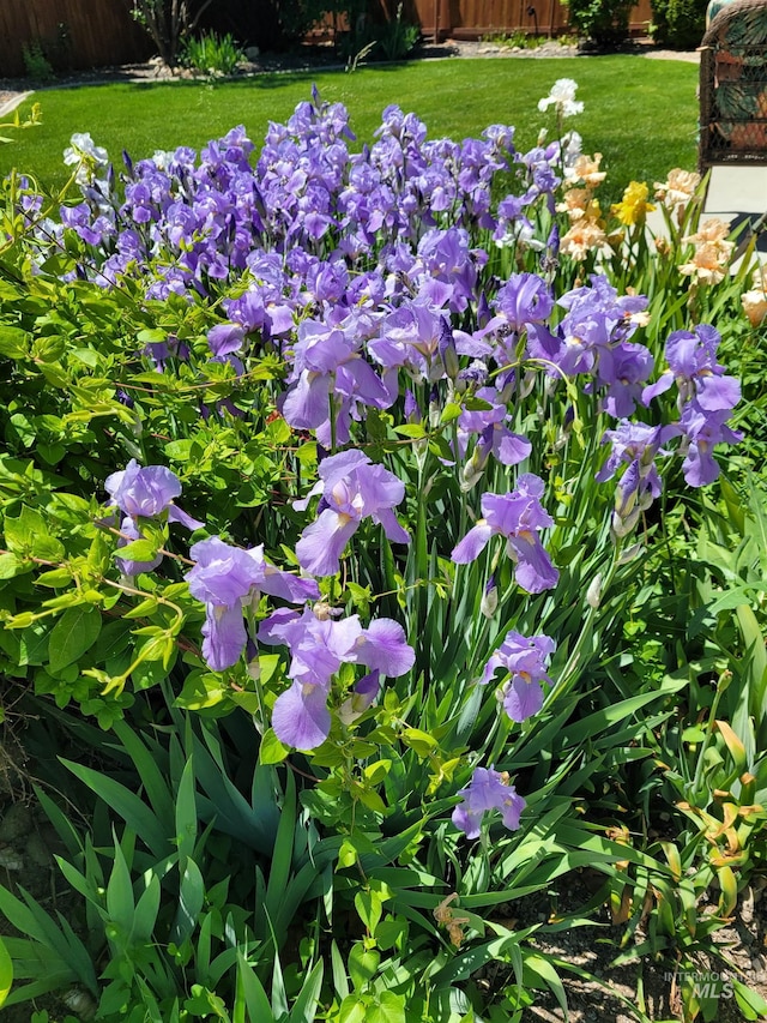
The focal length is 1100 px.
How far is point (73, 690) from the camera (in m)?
1.125
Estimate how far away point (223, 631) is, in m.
0.955
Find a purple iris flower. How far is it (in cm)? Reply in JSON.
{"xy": [325, 662], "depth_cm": 91.8}
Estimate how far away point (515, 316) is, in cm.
131.9
